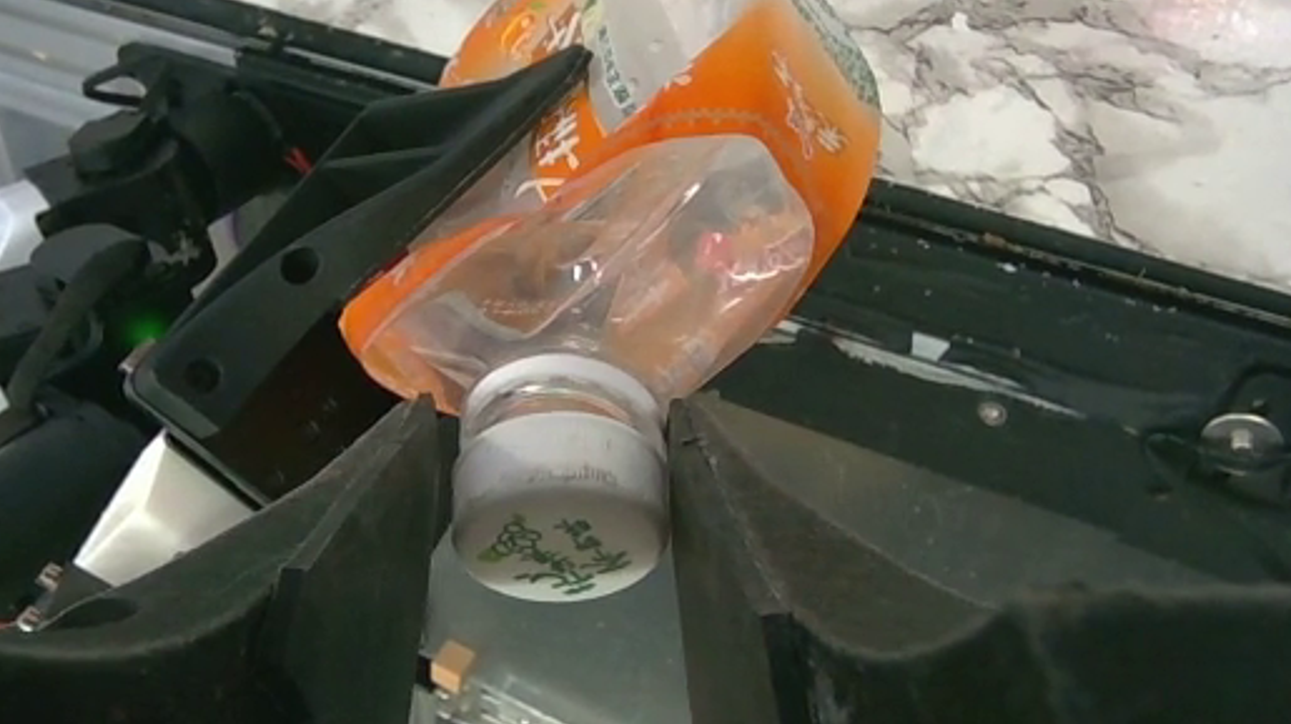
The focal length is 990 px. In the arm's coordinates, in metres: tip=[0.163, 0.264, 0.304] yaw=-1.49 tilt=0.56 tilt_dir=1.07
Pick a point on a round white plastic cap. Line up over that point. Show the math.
Round white plastic cap: pixel (562, 512)
Where the gripper would land: (550, 423)
Gap right in the picture ≈ 0.011 m
Gap up in the picture ≈ 0.002 m
Picture right, in the arm's axes = (cos(yaw), sin(yaw)) = (cos(-1.49), sin(-1.49)) = (0.081, -0.997)
Picture up, in the arm's axes = (-sin(yaw), cos(yaw)) = (0.997, 0.081)
Move = gap right × picture right + gap up × picture up = 0.011 × (0.081, -0.997) + 0.002 × (0.997, 0.081) = (0.003, -0.011) m
Target = tip + move = (0.163, 0.264) + (0.003, -0.011) = (0.166, 0.253) m
Distance to move = √(0.003² + (-0.011)²) = 0.011 m
Lined up before moving (within 0.02 m)? 0.011 < 0.02, so yes
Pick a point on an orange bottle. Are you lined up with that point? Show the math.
Orange bottle: pixel (663, 219)
Where the gripper would land: (550, 423)
Gap right in the picture ≈ 0.000 m
Gap up in the picture ≈ 0.017 m
Picture right, in the arm's axes = (cos(yaw), sin(yaw)) = (cos(-1.49), sin(-1.49)) = (0.081, -0.997)
Picture up, in the arm's axes = (-sin(yaw), cos(yaw)) = (0.997, 0.081)
Move = gap right × picture right + gap up × picture up = 0.000 × (0.081, -0.997) + 0.017 × (0.997, 0.081) = (0.017, 0.001) m
Target = tip + move = (0.163, 0.264) + (0.017, 0.001) = (0.180, 0.265) m
Distance to move = √(0.017² + 0.001²) = 0.017 m
Lined up (within 0.02 m)? 0.017 < 0.02, so yes
